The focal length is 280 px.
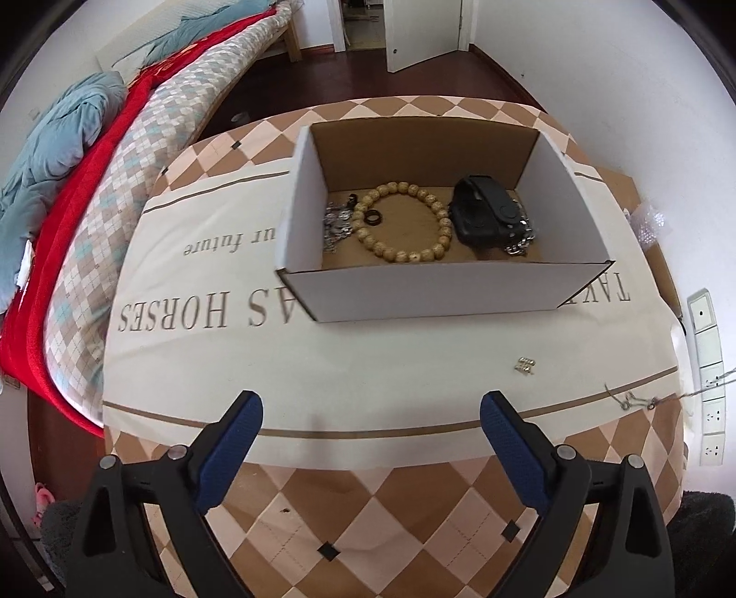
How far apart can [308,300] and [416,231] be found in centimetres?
10.2

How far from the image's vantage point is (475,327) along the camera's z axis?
17.7 centimetres

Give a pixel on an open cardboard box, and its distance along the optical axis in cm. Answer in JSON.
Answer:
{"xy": [441, 288], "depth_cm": 13.9}

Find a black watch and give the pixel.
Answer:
(485, 216)

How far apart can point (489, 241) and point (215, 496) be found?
212 millimetres

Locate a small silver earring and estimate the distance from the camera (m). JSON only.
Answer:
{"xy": [524, 365], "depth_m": 0.166}

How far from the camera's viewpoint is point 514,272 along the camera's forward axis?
12.1 cm

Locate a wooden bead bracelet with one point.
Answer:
(404,221)

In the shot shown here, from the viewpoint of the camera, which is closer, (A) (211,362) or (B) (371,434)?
(B) (371,434)

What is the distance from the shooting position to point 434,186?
0.219 m

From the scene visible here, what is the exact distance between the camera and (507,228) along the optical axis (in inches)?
5.66

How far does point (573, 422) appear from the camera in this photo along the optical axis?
14.8 centimetres

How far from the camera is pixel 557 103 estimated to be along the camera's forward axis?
0.733 m

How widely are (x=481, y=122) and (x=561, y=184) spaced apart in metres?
0.071

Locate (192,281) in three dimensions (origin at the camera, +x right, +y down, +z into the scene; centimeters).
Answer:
(-15.2, -2.6, 20.7)

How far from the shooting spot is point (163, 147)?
0.331 meters

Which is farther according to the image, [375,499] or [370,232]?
[370,232]

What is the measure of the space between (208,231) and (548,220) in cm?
28.8

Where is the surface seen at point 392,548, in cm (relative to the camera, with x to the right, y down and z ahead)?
(1.4, 14.9, 13.2)

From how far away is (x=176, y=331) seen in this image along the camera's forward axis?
192 millimetres

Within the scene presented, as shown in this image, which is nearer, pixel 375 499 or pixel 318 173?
pixel 375 499
